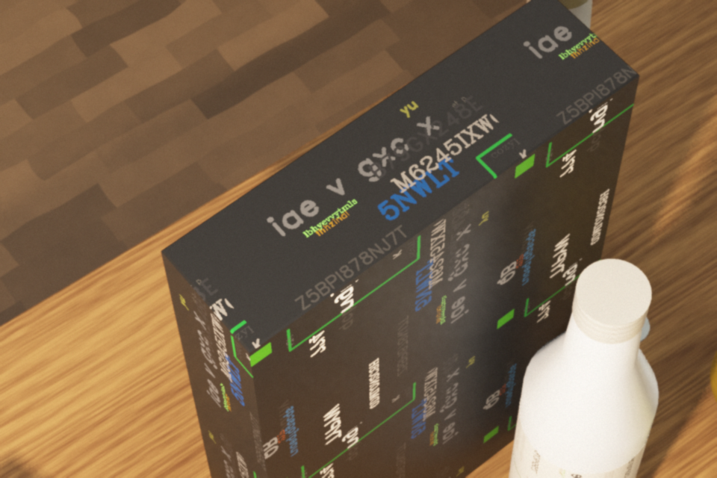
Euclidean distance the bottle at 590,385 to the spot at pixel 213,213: 31.7cm
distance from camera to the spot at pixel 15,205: 171.3cm
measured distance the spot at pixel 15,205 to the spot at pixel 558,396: 103.7cm
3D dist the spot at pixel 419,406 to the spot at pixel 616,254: 23.4cm
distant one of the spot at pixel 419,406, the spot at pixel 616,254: the spot at pixel 616,254
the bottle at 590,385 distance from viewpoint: 75.3cm
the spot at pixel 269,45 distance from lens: 180.3cm
